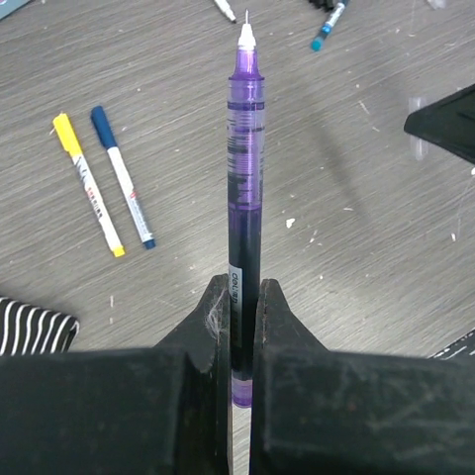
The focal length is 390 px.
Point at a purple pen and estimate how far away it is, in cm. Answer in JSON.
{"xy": [246, 93], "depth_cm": 9.4}
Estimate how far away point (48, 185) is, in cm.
35.2
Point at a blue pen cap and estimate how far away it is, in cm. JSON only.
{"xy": [99, 119], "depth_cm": 35.7}
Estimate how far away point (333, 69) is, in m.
0.415
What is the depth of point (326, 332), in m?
0.383
